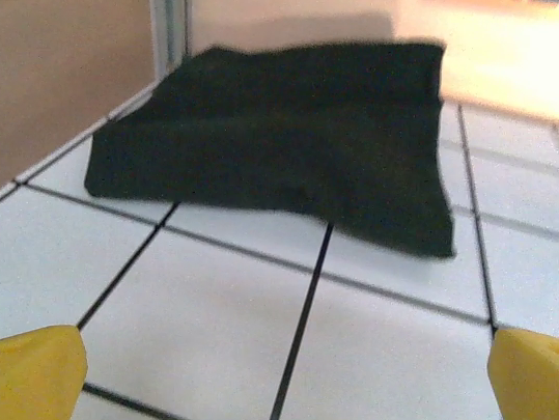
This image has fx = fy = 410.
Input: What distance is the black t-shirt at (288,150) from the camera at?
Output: 258mm
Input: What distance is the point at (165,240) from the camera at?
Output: 243mm
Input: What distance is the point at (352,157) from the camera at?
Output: 260mm
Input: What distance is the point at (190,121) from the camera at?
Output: 274mm
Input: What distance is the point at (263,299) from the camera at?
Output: 219mm
